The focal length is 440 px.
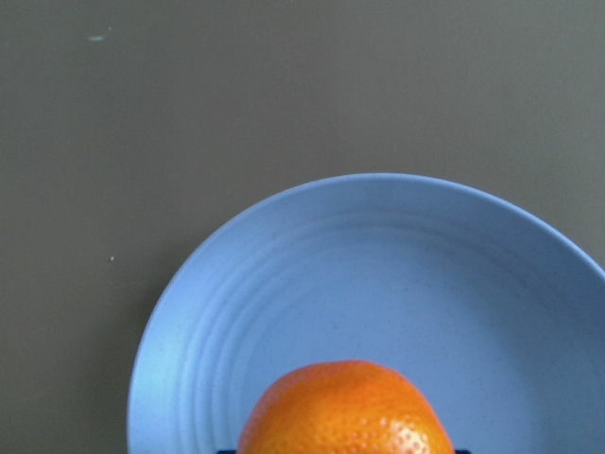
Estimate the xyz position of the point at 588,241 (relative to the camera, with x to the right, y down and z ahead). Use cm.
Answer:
(13.0, 0.7, 19.9)

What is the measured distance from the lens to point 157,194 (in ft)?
0.797

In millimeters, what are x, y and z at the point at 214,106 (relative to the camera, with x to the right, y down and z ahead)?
(-49, -65, 239)

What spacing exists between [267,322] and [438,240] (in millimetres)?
93

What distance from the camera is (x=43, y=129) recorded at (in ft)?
0.853

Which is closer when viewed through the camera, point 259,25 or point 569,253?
point 569,253

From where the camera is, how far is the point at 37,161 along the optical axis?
0.852 ft

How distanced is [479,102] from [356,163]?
0.065m

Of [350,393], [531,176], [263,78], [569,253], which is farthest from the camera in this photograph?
[263,78]

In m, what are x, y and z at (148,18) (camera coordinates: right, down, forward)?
(-0.088, -0.118, 0.249)

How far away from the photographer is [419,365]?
20.8cm

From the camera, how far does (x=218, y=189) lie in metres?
0.236

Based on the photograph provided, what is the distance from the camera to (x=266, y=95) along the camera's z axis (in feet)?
0.764

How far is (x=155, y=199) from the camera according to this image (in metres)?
0.243

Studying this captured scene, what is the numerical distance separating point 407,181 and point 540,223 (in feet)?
0.187

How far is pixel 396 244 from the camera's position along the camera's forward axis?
0.211 m

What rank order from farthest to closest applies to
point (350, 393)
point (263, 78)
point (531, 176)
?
point (263, 78)
point (531, 176)
point (350, 393)

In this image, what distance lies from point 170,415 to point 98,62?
199 mm

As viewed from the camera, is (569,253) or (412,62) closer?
(569,253)

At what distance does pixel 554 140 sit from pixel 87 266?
25.3 cm

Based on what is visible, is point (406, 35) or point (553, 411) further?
point (406, 35)

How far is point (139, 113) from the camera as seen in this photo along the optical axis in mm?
247

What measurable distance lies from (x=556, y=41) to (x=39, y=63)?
285mm
